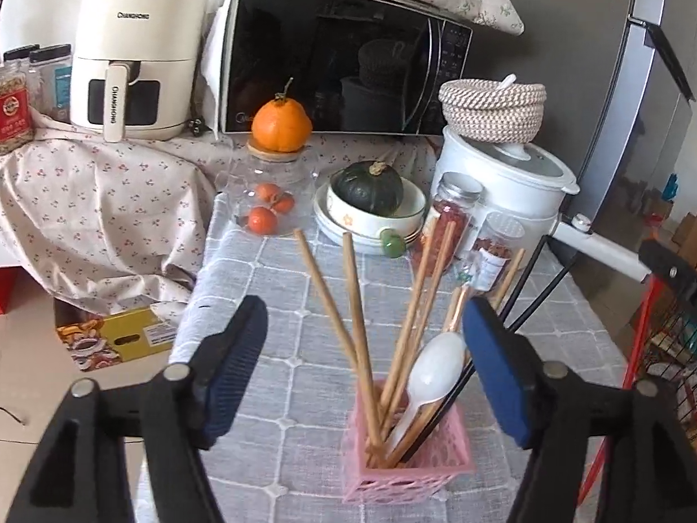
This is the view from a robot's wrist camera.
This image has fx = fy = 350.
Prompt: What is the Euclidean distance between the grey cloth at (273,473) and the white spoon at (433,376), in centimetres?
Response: roughly 16.4 centimetres

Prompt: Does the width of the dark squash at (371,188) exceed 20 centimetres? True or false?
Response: false

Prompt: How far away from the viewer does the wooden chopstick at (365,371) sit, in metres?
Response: roughly 0.207 metres

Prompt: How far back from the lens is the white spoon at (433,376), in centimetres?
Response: roughly 21.0 centimetres

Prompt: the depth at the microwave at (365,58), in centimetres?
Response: roughly 54.9 centimetres

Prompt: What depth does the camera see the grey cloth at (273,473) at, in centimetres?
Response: roughly 22.3 centimetres

